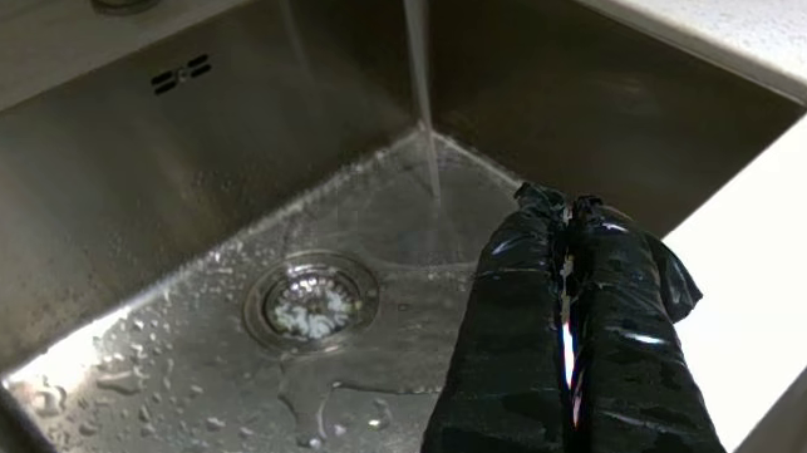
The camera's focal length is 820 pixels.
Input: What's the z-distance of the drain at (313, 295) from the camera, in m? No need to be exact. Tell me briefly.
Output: I'd estimate 0.70 m.
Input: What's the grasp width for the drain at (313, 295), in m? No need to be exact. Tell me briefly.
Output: I'd say 0.11 m.
